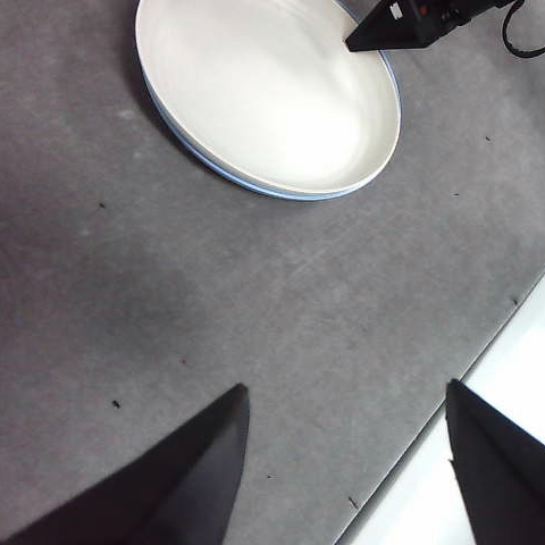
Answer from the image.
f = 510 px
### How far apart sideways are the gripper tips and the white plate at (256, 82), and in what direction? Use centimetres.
Laterally, the white plate at (256, 82) lies away from the gripper tips by 7.3 centimetres left.

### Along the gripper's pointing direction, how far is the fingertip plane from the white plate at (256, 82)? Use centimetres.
The approach depth from the fingertips to the white plate at (256, 82) is about 31.9 centimetres.

